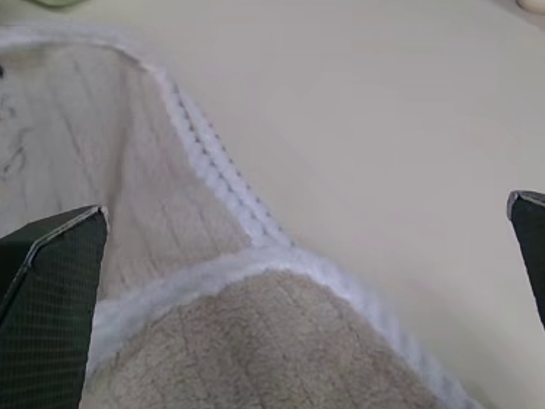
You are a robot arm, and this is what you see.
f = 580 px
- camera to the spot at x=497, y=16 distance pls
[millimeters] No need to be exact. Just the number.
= 487
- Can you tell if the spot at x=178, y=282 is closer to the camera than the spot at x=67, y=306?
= no
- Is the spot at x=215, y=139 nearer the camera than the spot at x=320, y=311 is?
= no
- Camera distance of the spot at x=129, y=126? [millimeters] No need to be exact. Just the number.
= 272
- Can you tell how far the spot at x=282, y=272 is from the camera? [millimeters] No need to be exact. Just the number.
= 214
